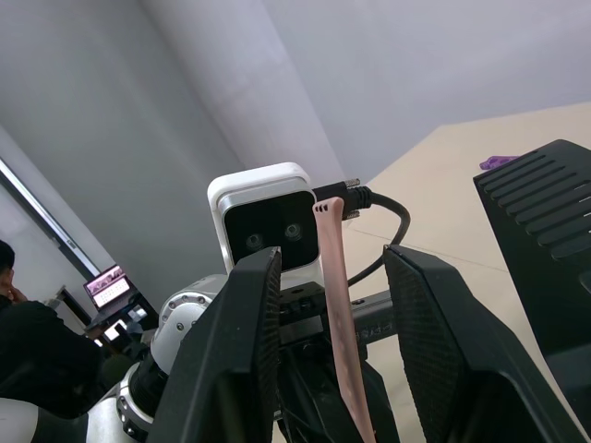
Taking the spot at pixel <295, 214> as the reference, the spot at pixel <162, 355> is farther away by 81 mm.
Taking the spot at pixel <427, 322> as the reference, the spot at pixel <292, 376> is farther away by 58 mm.
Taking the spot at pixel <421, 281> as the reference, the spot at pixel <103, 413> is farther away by 197 mm.
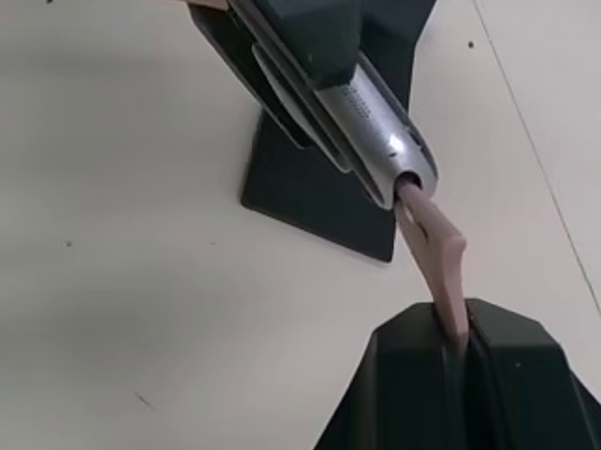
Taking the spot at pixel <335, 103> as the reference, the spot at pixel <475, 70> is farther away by 206 mm.
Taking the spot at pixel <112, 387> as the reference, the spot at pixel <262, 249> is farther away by 35 mm.
